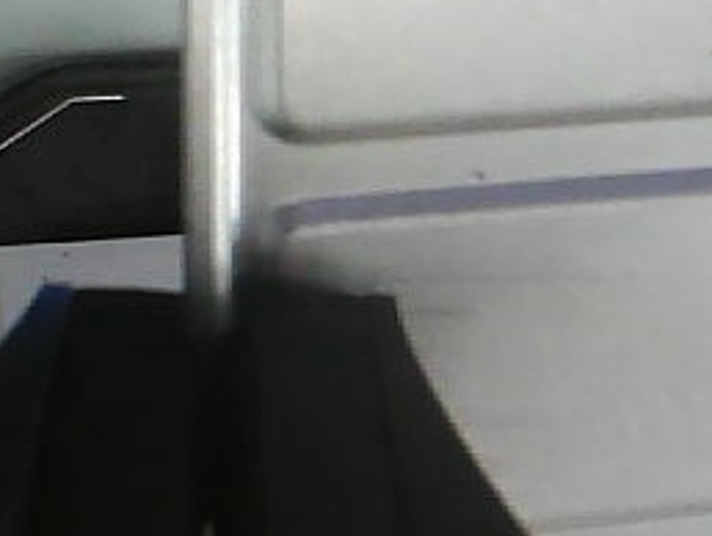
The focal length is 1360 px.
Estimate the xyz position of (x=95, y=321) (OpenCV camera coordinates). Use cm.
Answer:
(-2.1, 0.4, 11.0)

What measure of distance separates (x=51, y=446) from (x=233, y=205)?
0.033 metres

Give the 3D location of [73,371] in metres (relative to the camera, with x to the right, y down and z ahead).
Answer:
(-0.021, 0.008, 0.102)

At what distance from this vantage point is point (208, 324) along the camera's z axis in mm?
112

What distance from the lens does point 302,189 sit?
0.409ft

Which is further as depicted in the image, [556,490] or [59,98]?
[59,98]

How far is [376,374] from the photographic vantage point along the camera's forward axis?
0.344ft

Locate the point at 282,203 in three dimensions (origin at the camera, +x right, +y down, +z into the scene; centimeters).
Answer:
(-0.7, -0.6, 12.4)

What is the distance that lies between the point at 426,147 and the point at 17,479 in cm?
5.5

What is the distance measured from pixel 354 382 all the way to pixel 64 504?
0.025 m

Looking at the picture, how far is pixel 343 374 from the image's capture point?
104mm

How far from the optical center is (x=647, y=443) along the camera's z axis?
148mm

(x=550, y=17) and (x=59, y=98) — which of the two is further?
(x=59, y=98)

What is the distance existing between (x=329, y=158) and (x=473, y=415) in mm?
32

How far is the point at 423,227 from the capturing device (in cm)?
13.0

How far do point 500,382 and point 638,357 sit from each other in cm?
1.4

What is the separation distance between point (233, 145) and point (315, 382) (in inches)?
1.00

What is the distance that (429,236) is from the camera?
130 mm

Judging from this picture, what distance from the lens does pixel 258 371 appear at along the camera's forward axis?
0.336 ft

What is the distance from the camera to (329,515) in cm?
8.7

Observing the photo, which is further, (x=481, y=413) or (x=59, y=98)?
(x=59, y=98)
